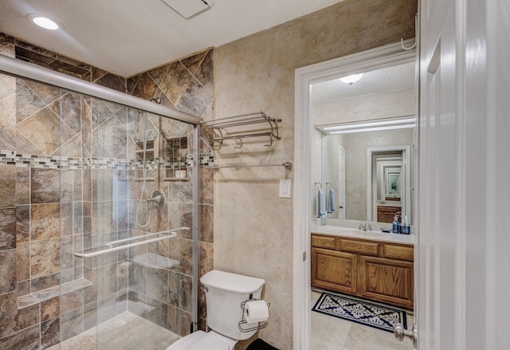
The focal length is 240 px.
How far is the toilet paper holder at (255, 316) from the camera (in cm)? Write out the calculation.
Edge pixels: (253, 298), (253, 331)
Real size ≈ 20.5 cm
Apparent size = 331 - 298 = 33 px
Distance from the camera = focal length * real size / apparent size = 240 * 20.5 / 33 = 149.1 cm
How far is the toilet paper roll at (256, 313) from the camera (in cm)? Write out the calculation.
Edge pixels: (244, 313), (268, 313)
Real size ≈ 14.4 cm
Apparent size = 268 - 244 = 24 px
Distance from the camera = focal length * real size / apparent size = 240 * 14.4 / 24 = 144.0 cm
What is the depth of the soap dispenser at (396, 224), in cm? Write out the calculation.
Edge pixels: (397, 211), (396, 233)
Real size ≈ 25.7 cm
Apparent size = sqrt((397 - 396)^2 + (233 - 211)^2) = 22 px
Distance from the camera = focal length * real size / apparent size = 240 * 25.7 / 22 = 280.4 cm
